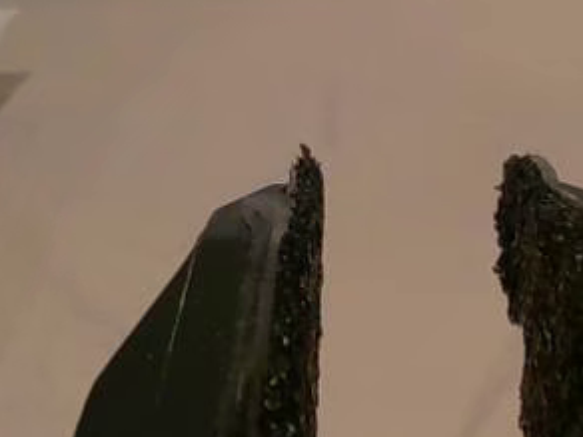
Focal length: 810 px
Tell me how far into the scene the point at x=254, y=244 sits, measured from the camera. 0.080 m.
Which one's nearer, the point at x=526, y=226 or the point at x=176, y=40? The point at x=526, y=226.
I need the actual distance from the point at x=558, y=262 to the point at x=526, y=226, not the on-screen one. 0.015 m.
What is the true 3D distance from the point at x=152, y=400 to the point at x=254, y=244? 0.019 m.
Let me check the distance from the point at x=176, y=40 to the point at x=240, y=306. 0.776 m.
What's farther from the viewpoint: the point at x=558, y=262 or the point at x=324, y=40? The point at x=324, y=40.
